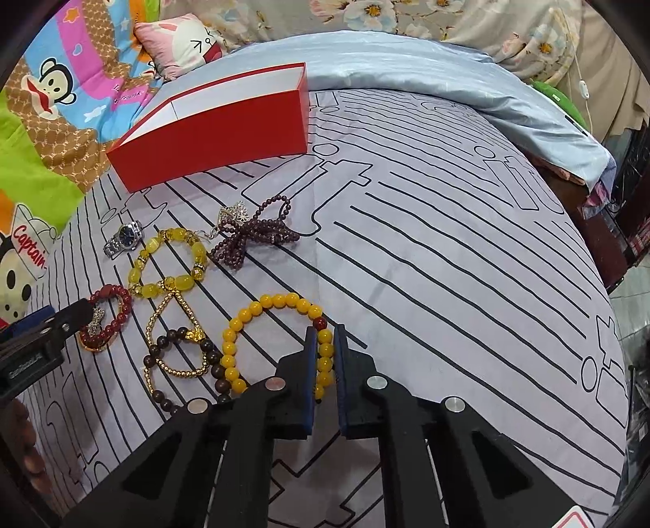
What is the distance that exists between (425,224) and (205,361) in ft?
0.537

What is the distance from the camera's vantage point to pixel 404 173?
19.6cm

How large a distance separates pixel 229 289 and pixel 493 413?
16.9cm

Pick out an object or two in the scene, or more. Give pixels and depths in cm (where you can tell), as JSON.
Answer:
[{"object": "yellow stone bracelet", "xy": [171, 264]}, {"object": "silver pendant", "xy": [234, 213], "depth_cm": 18.3}, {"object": "open red box", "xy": [215, 134], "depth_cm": 19.2}, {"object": "steel watch", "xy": [124, 240], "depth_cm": 17.4}, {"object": "gold bead chain", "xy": [171, 345]}, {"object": "orange-yellow bead bracelet", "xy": [280, 337]}]

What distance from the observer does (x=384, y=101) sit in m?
0.296

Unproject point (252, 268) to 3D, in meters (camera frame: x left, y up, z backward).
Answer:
(0.047, 0.003, -0.156)

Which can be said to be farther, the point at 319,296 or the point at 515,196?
the point at 515,196

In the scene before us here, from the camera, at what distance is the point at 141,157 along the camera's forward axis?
194mm

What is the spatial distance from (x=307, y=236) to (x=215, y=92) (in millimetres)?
324

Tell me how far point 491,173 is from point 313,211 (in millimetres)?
180

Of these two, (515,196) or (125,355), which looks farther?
(515,196)

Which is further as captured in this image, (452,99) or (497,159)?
(452,99)

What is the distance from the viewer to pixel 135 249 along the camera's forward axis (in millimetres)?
177

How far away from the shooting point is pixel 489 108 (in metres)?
0.316

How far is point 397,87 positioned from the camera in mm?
326

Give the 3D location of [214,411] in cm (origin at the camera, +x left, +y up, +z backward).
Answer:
(3.3, -4.1, -6.1)

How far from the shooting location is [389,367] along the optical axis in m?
0.117

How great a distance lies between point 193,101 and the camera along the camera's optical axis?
0.291 m
